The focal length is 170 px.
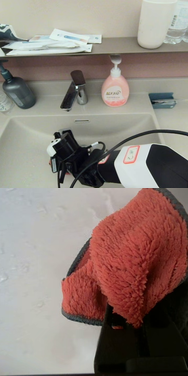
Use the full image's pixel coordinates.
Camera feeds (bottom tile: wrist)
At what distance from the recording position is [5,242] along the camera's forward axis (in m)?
0.159

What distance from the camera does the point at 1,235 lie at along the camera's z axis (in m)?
0.159

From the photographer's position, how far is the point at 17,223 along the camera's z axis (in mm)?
153

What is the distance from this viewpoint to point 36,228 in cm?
14.8

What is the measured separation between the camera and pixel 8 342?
169mm
